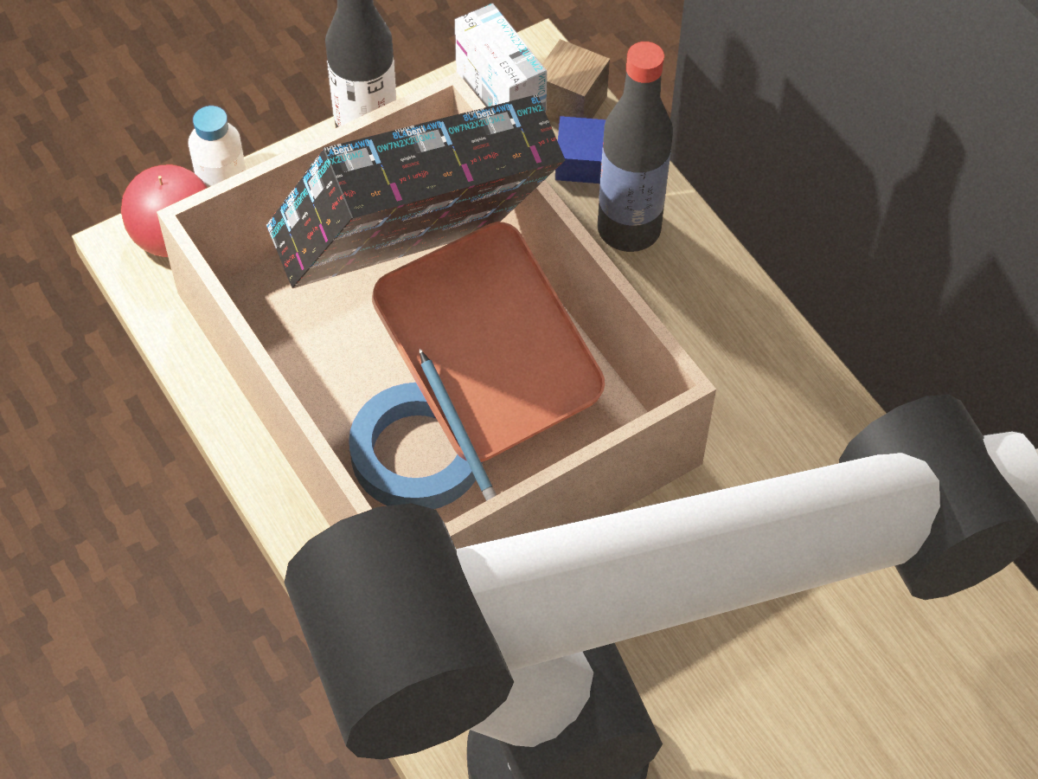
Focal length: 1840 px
Estimate the camera's range to pixel (301, 342).
=> 1.64 metres
What's the depth to pixel (153, 227)?
=> 1.64 metres
How far off is the block at pixel (574, 81) from pixel (301, 342)?
=> 0.36 metres
How far does the camera sit from the bottle at pixel (215, 146)?
=> 1.66 metres
Need depth of the tray at pixel (489, 338) from the camera.
=> 1.56 metres
Find the distance between the block at pixel (574, 81) and the camera.
=> 1.74 metres
